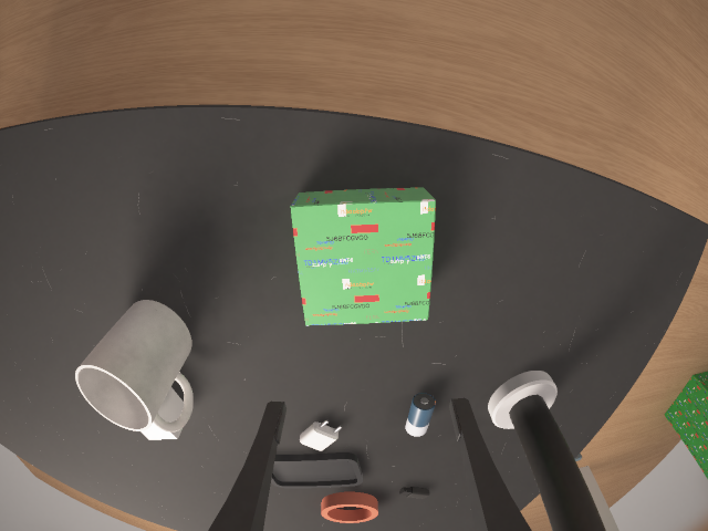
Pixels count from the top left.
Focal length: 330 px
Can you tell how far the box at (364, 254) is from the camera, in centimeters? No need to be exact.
23 centimeters
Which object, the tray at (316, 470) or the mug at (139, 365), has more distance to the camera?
the tray
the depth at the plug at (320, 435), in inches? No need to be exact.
14 inches
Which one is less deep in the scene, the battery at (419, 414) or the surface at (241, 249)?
the surface at (241, 249)
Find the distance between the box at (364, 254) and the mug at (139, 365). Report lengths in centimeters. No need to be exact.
20 centimeters
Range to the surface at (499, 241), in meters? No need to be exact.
0.27 meters
